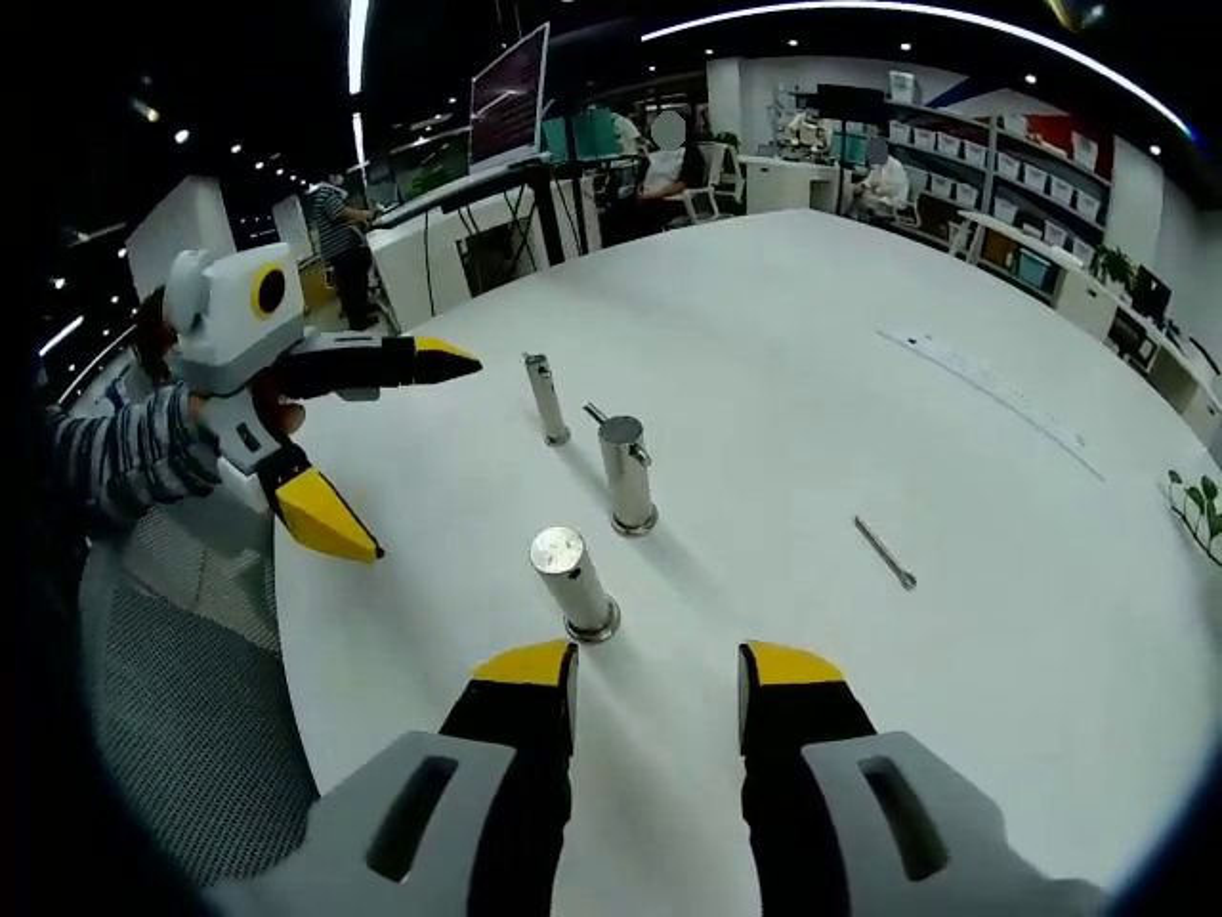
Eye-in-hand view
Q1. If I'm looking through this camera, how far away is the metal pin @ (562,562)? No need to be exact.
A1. 5 inches

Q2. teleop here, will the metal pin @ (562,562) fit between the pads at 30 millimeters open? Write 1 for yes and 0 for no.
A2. 1

